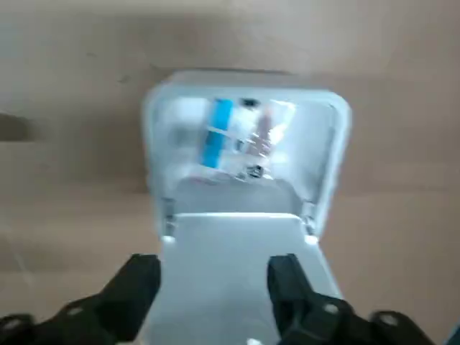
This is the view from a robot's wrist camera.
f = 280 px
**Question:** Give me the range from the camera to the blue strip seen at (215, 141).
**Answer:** 32.2 cm

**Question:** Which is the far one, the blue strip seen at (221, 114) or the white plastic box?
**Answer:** the blue strip

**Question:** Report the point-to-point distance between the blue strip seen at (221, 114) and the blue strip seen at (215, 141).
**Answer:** 3.3 cm

